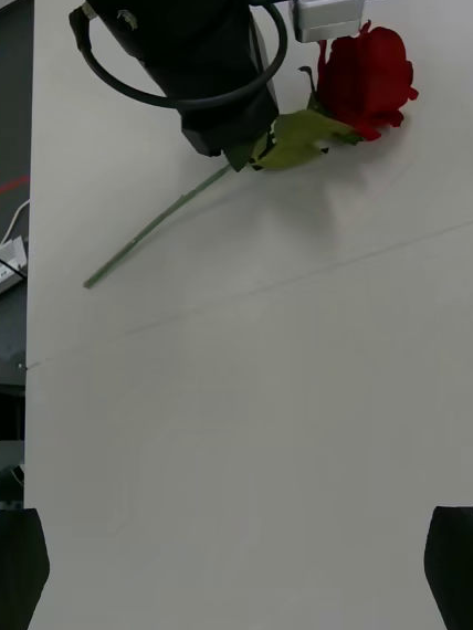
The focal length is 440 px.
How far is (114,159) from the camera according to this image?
1.407 feet

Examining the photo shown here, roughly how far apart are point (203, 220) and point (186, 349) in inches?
4.46

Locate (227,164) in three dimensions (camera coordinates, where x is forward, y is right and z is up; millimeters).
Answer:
(380, -8, 133)

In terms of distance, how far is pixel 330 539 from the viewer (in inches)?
10.14

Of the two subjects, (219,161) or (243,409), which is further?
(219,161)

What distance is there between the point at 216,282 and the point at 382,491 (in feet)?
0.607

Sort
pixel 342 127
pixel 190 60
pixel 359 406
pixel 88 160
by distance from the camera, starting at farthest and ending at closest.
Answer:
pixel 88 160, pixel 342 127, pixel 359 406, pixel 190 60

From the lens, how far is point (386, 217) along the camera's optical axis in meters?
0.315

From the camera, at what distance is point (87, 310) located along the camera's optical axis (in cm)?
37.5

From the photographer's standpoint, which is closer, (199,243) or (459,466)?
(459,466)

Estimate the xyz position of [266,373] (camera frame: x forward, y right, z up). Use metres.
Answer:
(0.304, 0.021, -0.040)

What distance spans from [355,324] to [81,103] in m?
0.401

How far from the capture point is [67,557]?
0.305 metres

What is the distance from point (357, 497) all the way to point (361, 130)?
25.6cm

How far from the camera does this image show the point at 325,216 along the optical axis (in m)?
0.331

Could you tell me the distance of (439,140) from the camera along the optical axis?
323 millimetres

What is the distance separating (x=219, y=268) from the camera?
1.133 feet

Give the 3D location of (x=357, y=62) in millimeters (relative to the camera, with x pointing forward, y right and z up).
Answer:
(298, 84, 176)

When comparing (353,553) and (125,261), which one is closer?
(353,553)

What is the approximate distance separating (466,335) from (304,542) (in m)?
0.160

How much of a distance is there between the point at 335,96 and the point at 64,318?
28.7cm

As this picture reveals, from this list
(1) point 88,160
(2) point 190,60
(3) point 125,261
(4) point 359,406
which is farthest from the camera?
(1) point 88,160

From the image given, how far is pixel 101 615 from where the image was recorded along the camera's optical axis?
284 mm
